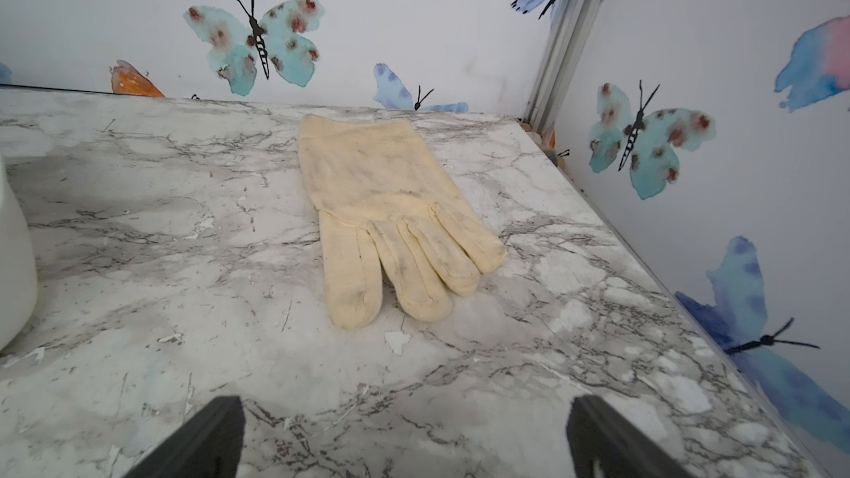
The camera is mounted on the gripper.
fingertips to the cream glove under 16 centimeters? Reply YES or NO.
NO
